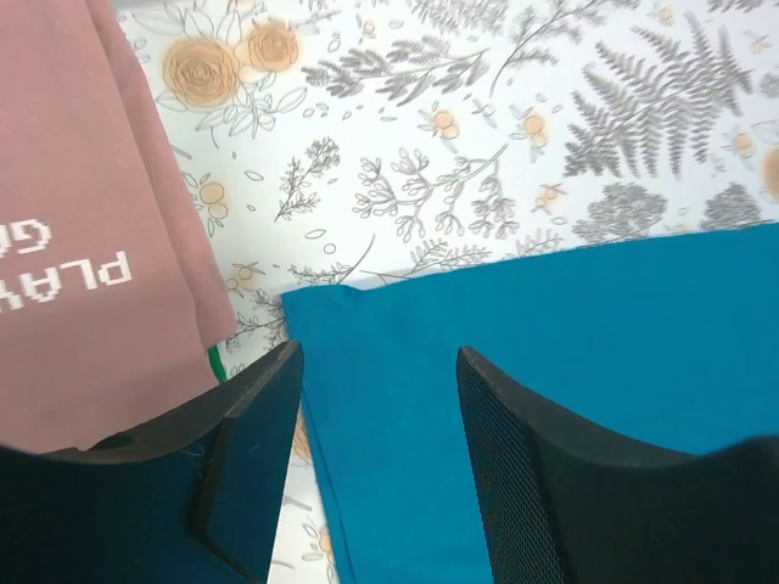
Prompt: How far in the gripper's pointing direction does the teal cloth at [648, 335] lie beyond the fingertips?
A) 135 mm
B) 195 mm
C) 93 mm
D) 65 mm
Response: C)

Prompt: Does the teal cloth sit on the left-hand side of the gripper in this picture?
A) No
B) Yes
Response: A)

